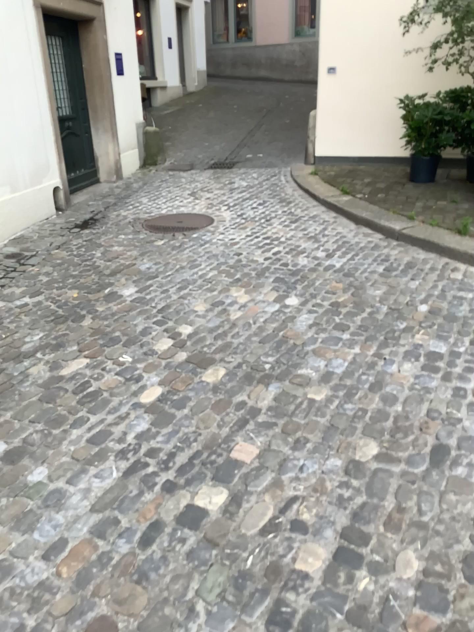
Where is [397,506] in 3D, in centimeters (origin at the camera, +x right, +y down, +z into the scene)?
(56, 69, 180)

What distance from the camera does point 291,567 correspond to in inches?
63.1

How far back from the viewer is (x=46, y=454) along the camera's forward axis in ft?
6.94

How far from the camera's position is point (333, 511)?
1.79 m

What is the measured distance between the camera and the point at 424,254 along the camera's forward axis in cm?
415

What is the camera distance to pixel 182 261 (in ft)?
13.5

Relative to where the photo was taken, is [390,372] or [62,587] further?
[390,372]

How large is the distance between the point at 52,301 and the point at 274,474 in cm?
222

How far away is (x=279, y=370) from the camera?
2.63m

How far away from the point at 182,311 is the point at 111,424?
1.15 m

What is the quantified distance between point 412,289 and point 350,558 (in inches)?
89.3

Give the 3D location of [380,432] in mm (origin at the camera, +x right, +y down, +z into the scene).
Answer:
(603, 514, 2158)

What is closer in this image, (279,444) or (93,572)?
(93,572)

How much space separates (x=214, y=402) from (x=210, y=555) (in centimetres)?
83

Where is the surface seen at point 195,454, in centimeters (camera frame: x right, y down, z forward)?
(-16, 58, 208)

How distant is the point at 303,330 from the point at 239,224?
2120mm

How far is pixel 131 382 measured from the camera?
256cm

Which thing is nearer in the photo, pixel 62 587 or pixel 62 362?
pixel 62 587

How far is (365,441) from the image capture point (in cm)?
211

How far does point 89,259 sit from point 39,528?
9.30 feet

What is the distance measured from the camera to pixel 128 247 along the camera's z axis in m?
4.52

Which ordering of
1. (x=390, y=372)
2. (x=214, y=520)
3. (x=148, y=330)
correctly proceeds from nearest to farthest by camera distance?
(x=214, y=520) → (x=390, y=372) → (x=148, y=330)

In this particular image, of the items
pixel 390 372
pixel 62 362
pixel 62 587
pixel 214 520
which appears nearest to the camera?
pixel 62 587
